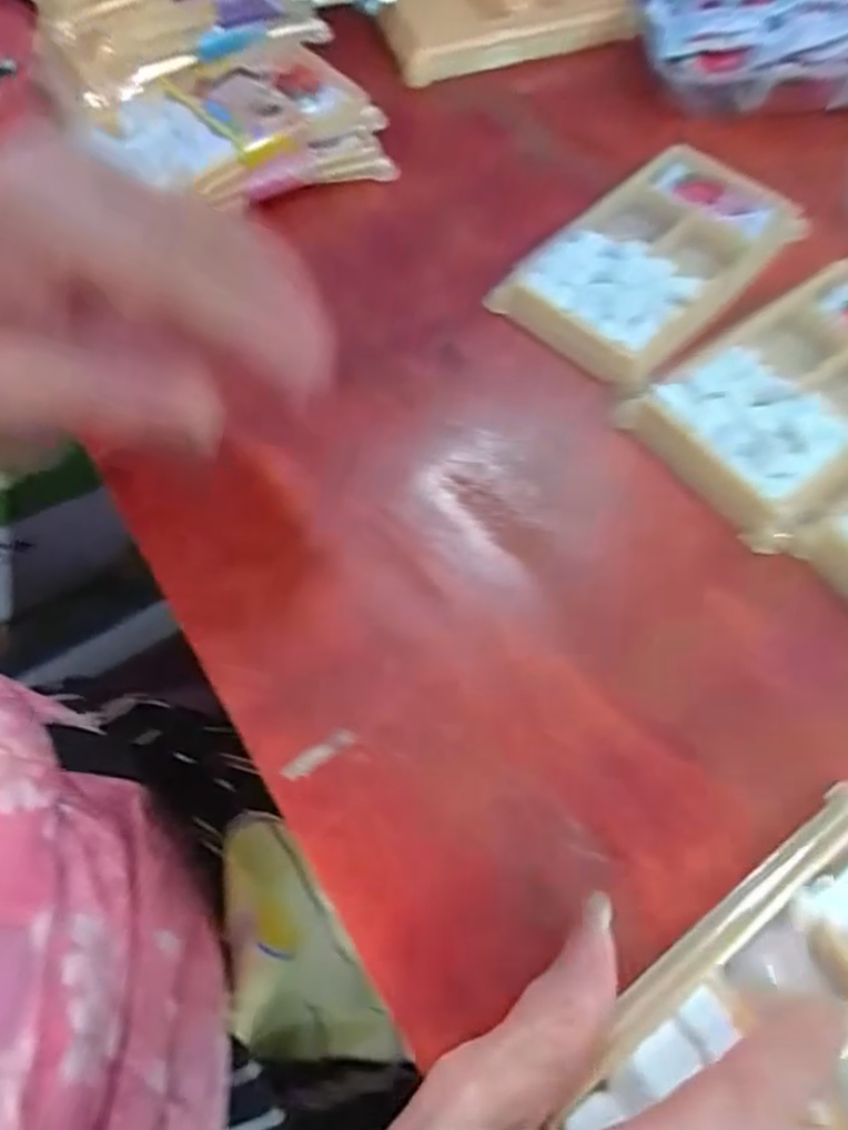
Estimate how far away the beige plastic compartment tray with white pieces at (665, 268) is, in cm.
31.1
